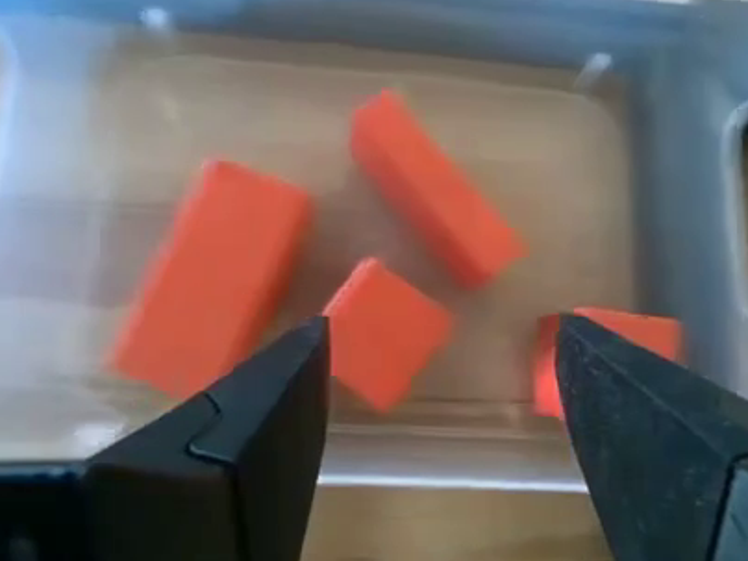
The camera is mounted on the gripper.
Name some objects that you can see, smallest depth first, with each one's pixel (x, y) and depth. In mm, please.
1. red block: [224, 263]; 160 mm
2. red block: [384, 330]; 160 mm
3. red block: [410, 171]; 173 mm

